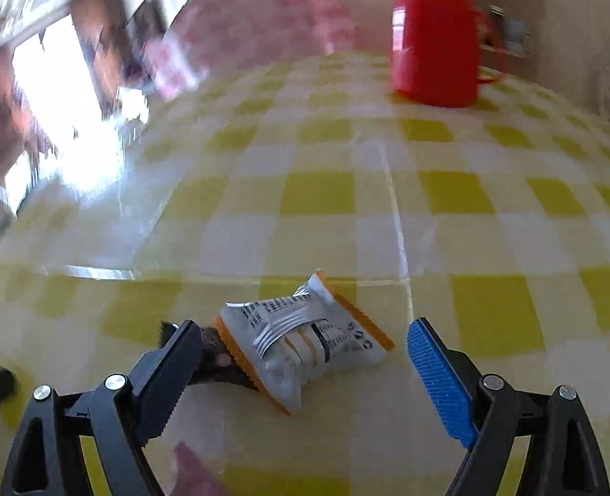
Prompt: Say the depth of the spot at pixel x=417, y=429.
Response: Looks like 10.6 cm.

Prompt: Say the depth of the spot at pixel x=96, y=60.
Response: Looks like 293.7 cm.

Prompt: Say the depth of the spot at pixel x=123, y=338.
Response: Looks like 15.6 cm.

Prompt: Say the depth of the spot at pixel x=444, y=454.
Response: Looks like 9.4 cm.

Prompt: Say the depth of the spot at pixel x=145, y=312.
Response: Looks like 16.8 cm.

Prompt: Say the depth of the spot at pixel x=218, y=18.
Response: Looks like 73.4 cm.

